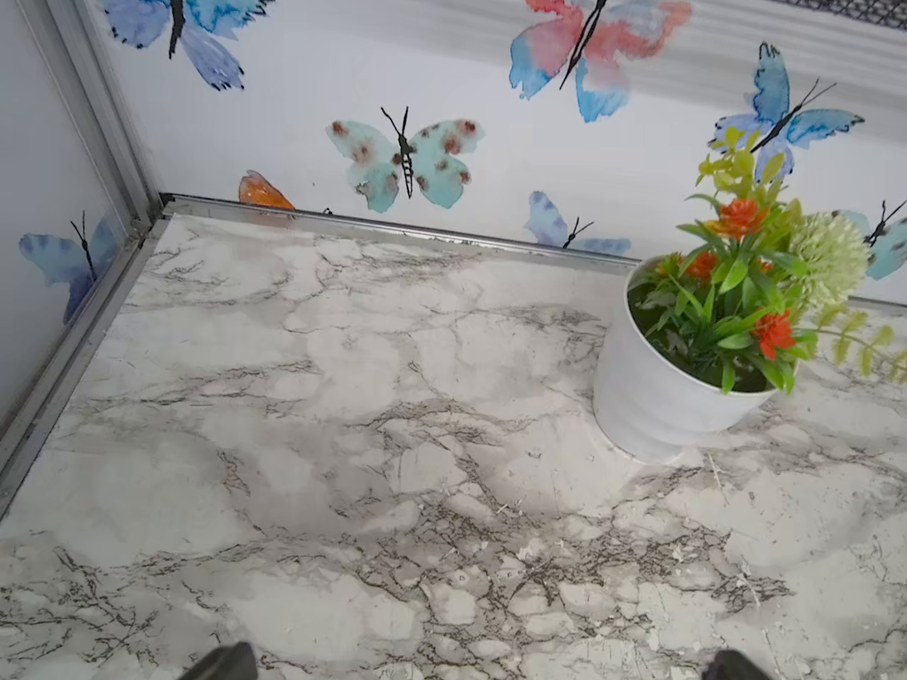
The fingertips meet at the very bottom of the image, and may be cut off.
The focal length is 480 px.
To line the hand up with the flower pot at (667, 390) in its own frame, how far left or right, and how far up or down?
Right 5.1 inches, then down 2.0 inches.
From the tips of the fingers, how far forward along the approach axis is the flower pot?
Approximately 8.8 inches.
